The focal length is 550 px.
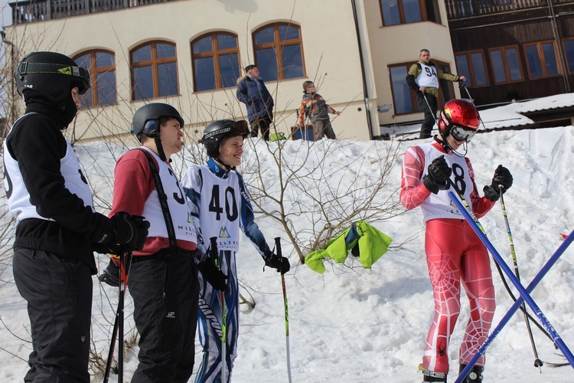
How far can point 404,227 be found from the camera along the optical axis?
7.60 meters

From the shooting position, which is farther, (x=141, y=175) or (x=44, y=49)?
(x=44, y=49)

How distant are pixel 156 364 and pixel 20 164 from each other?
3.98 ft

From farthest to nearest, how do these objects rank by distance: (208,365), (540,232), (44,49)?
(44,49)
(540,232)
(208,365)

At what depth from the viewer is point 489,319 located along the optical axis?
372 cm

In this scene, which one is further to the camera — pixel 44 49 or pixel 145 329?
pixel 44 49

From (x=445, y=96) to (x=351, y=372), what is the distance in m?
13.5

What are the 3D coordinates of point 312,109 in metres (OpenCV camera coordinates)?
(0.49, -1.58, 10.48)

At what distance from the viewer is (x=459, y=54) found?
18438mm

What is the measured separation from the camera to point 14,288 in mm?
6469

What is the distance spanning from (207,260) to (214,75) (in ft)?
41.2

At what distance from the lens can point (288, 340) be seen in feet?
13.3

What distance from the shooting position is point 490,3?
18.5 metres

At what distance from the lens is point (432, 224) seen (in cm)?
399

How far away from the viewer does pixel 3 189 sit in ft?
28.2

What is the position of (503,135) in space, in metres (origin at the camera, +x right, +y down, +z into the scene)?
(4.08, -1.06, 10.30)

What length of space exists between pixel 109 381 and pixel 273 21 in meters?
12.4

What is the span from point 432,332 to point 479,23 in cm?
1712

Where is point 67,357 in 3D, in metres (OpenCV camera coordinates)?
(-0.91, 0.69, 2.27)

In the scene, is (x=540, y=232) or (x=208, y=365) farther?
(x=540, y=232)

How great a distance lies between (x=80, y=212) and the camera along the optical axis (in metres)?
2.40

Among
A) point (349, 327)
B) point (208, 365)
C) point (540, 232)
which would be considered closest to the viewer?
point (208, 365)

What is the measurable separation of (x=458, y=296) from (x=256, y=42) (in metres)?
12.8
